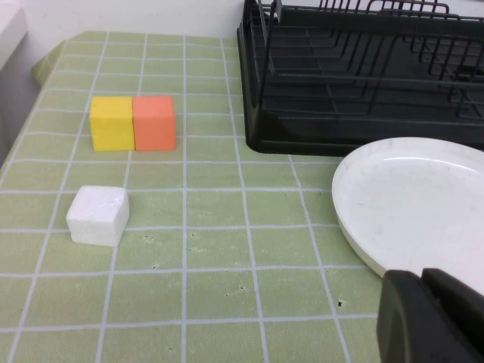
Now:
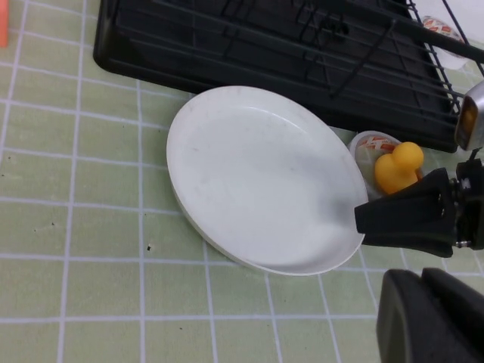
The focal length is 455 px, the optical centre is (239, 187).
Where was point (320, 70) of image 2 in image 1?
[470, 110]
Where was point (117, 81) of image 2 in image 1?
[271, 158]
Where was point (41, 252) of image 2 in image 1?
[236, 316]
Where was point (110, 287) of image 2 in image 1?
[310, 346]
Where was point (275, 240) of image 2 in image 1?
[479, 283]
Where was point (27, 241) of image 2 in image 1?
[222, 306]
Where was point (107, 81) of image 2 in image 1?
[262, 160]
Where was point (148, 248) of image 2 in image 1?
[339, 304]
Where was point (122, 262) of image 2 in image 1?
[315, 319]
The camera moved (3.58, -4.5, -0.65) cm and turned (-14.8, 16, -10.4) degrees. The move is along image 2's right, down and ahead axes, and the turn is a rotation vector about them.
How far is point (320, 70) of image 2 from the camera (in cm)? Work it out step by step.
In image 1: (470, 110)
Lens distortion: small
With the camera's turn undone = (470, 110) rotated by (14.8, -16, 10.4) degrees = (356, 27)
Parallax in y = 27 - 70 = -43 px
Pixels from centre = 27 - 187 = -160 px
Depth = (focal length · move down - pixels from centre · move ahead) / parallax = (455 · (-4.5) - (-160) · (-0.65)) / (-43) = (-2047.5 - 104) / (-43) = -2151.5 / (-43) = 50.0 cm
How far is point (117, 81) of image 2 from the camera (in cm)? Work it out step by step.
In image 1: (271, 158)
Lens distortion: small
With the camera's turn undone = (271, 158) rotated by (14.8, -16, 10.4) degrees = (157, 28)
Parallax in y = 28 - 81 = -53 px
Pixels from centre = 28 - 187 = -159 px
Depth = (focal length · move down - pixels from centre · move ahead) / parallax = (455 · (-4.5) - (-159) · (-0.65)) / (-53) = (-2047.5 - 103.35) / (-53) = -2150.85 / (-53) = 40.6 cm
